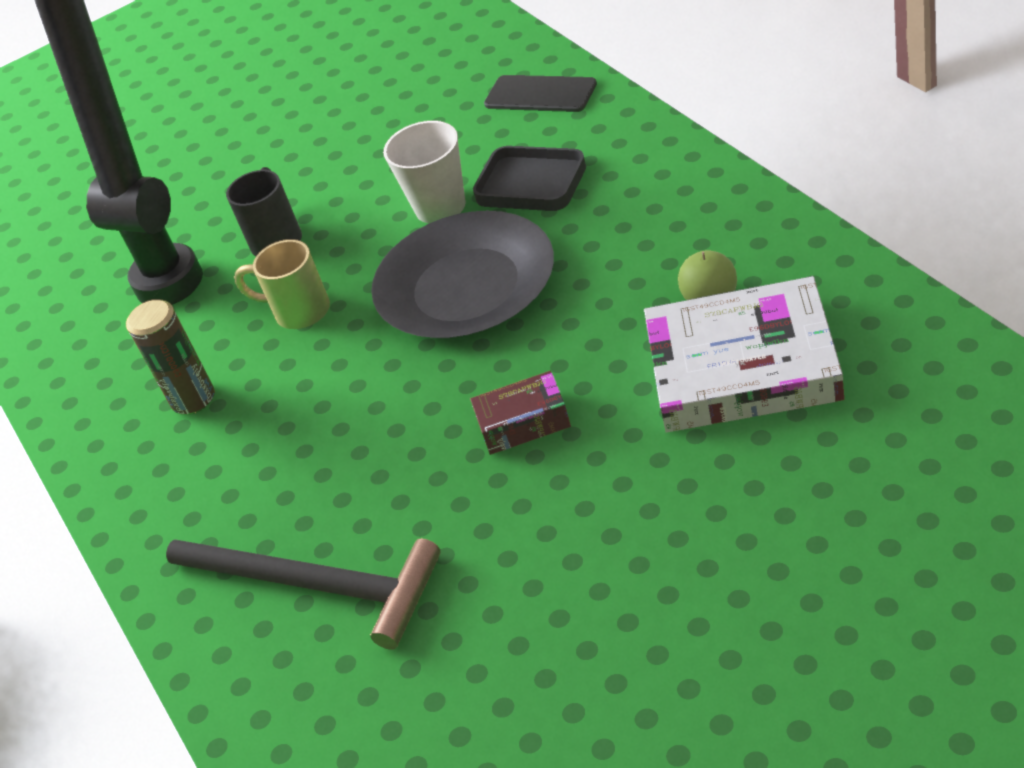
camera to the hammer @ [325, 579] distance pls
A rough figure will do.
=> Roughly 1.4 meters
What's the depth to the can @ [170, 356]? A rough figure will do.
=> Roughly 1.6 meters
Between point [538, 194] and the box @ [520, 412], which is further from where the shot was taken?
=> Point [538, 194]
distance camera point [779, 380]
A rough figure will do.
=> Roughly 1.4 meters
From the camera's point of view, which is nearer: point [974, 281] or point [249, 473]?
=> Point [249, 473]
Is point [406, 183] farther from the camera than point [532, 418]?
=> Yes
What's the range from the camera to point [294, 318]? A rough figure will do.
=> Roughly 1.7 meters
